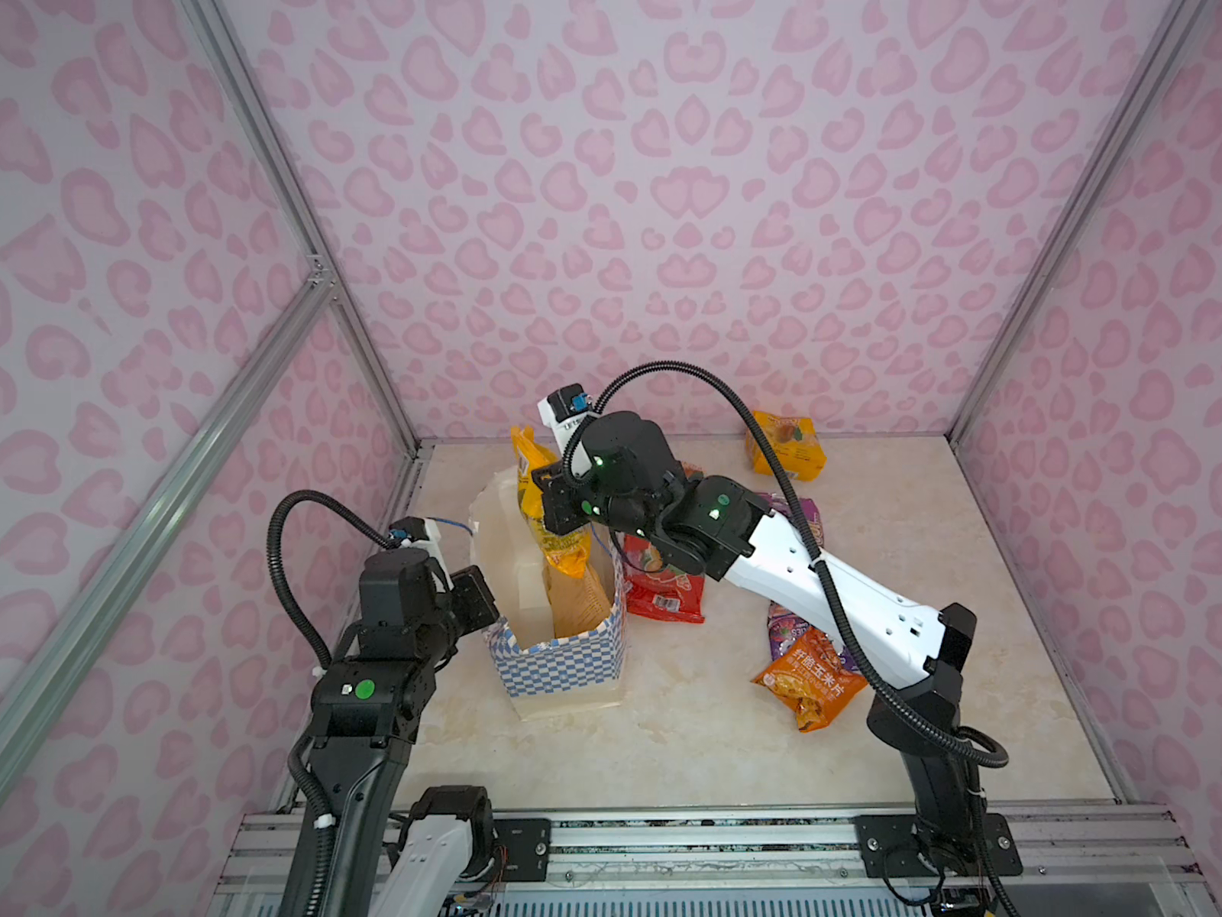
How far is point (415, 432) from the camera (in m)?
1.24
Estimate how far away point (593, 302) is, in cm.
101.9
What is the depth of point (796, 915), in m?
0.71
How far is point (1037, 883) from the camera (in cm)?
73.6
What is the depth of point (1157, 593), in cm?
79.5
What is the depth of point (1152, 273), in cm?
79.1
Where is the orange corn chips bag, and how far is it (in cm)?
(811, 676), 85.1 cm
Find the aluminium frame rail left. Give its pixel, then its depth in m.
(211, 21), 0.684 m
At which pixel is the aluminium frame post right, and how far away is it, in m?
(1183, 15), 0.700 m
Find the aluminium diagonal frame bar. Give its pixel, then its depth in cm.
(92, 622), 53.2 cm
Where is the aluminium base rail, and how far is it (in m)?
(825, 861), 0.745 m
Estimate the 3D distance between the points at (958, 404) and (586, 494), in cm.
97.5
